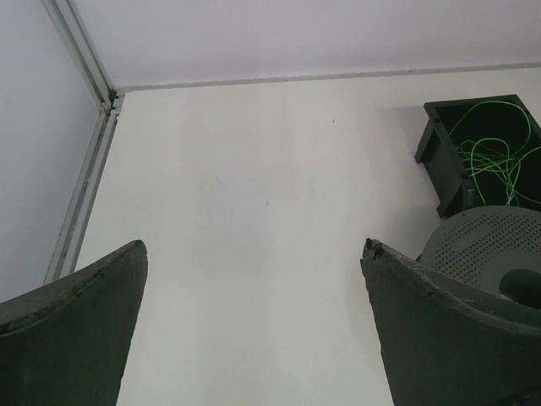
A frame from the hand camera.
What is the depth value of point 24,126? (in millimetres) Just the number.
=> 447
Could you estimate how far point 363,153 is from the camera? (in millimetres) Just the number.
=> 531
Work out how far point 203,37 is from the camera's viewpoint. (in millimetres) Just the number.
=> 588
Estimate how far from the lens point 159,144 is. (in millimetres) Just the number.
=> 555
